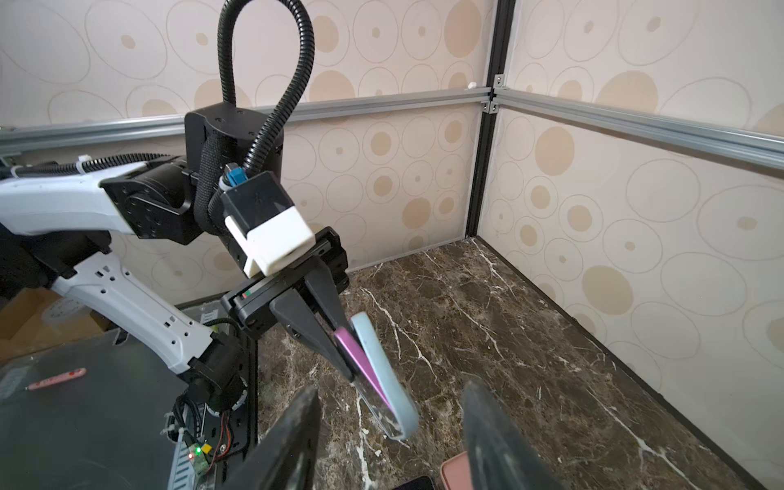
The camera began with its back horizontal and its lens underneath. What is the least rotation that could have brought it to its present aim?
55 degrees
